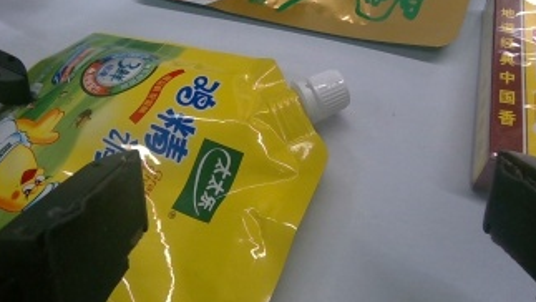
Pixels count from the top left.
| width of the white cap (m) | 0.02 |
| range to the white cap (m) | 0.16 |
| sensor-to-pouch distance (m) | 0.15 |
